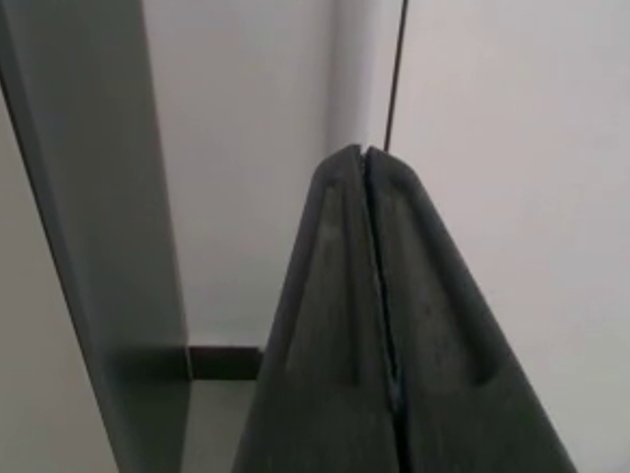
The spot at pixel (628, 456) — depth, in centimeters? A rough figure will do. roughly 58cm
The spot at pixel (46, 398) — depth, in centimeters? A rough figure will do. roughly 50cm
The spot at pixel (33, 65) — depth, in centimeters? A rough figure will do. roughly 35cm
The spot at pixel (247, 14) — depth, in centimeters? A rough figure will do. roughly 59cm
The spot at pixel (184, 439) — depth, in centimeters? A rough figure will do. roughly 84cm
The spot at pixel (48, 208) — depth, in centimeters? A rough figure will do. roughly 39cm
